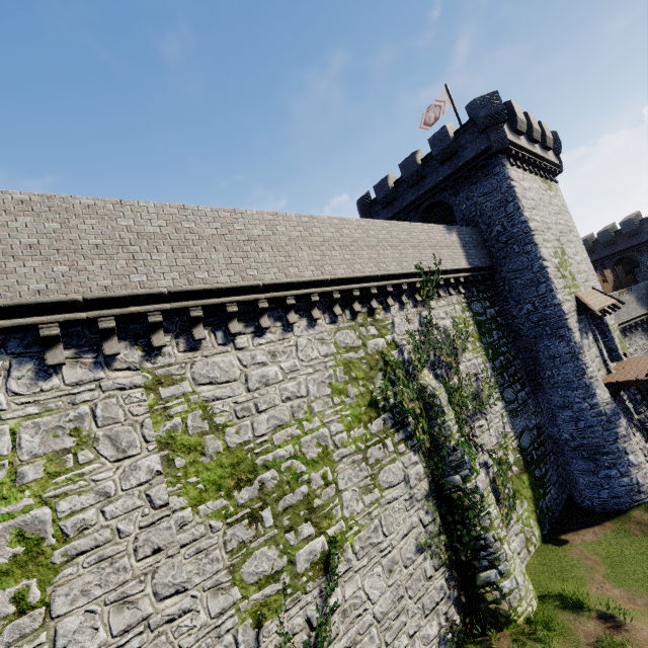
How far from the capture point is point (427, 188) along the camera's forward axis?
857 inches

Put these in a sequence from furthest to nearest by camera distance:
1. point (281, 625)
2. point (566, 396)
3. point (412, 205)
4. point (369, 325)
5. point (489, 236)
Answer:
1. point (412, 205)
2. point (489, 236)
3. point (566, 396)
4. point (369, 325)
5. point (281, 625)

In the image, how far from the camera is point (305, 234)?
11438mm

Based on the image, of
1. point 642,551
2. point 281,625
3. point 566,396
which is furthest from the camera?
point 566,396

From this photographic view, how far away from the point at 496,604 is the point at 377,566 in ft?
16.5

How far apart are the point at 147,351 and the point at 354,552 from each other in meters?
8.29

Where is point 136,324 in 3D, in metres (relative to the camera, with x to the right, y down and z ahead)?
(-4.64, 0.01, 8.00)

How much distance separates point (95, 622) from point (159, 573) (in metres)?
1.18

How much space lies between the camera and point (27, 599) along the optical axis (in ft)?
19.0

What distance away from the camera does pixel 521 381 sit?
18.8 metres

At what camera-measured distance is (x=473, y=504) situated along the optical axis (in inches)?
472

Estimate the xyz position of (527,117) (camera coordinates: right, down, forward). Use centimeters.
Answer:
(1314, -1333, 2097)

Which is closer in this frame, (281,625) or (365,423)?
(281,625)

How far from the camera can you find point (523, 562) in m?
14.3

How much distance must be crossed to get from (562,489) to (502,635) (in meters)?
10.4

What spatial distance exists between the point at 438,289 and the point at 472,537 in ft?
34.3

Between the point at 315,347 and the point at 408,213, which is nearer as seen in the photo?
the point at 315,347

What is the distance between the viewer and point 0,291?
6332 mm

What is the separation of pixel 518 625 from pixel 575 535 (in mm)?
6825

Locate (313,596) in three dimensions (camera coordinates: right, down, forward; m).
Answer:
(-0.28, 7.28, 8.65)

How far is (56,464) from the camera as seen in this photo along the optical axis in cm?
648

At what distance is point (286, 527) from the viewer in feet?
28.7

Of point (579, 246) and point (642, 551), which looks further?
point (579, 246)
